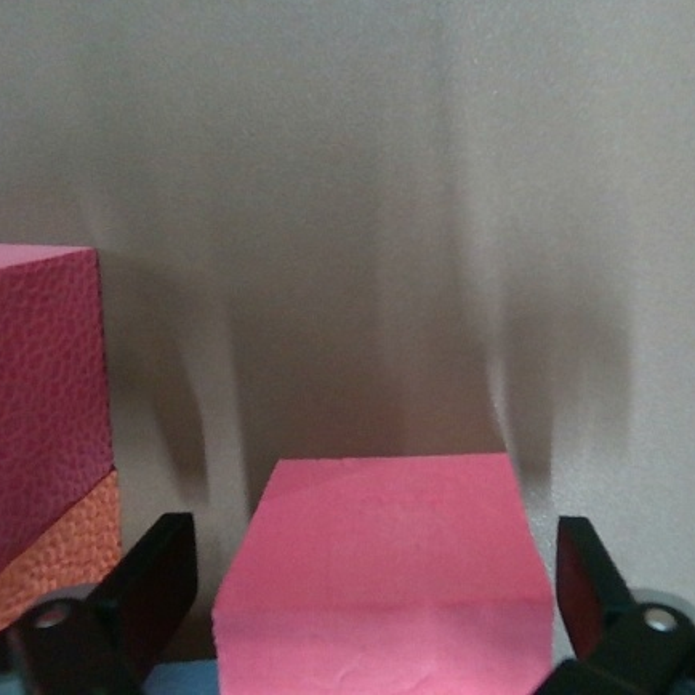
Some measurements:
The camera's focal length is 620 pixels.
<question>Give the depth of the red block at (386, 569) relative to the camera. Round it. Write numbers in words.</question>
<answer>five inches</answer>
